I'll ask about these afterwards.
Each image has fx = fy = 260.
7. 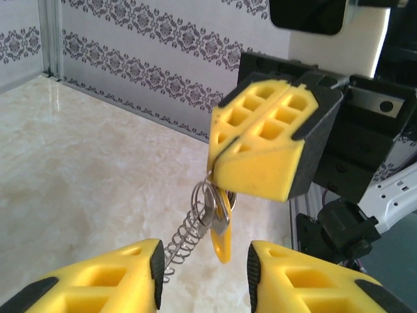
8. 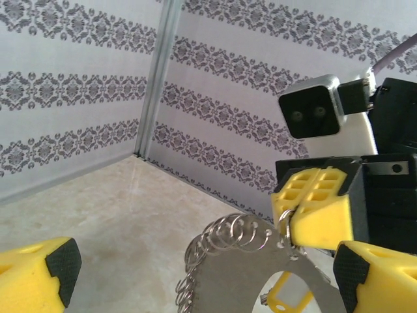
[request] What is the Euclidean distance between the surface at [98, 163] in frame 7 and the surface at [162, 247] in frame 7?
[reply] approx. 461 millimeters
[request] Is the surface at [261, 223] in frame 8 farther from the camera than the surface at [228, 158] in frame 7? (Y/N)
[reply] Y
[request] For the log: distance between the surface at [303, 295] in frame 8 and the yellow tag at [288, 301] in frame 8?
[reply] approx. 9 millimeters
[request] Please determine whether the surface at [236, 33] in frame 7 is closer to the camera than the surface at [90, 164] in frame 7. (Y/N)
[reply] N
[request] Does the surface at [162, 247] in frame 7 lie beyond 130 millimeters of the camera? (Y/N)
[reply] N
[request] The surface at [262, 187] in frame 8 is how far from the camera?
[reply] approx. 751 millimeters
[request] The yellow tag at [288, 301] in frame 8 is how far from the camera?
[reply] approx. 143 millimeters
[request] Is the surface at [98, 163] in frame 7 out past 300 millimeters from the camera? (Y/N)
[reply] Y
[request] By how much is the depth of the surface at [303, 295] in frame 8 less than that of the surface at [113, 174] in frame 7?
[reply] 359 millimeters
